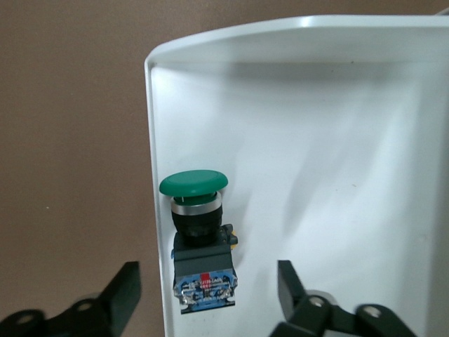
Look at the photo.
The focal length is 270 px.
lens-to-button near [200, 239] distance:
18.4 cm
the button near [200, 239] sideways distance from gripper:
left 0.7 cm
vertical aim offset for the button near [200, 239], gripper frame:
up 1.0 cm
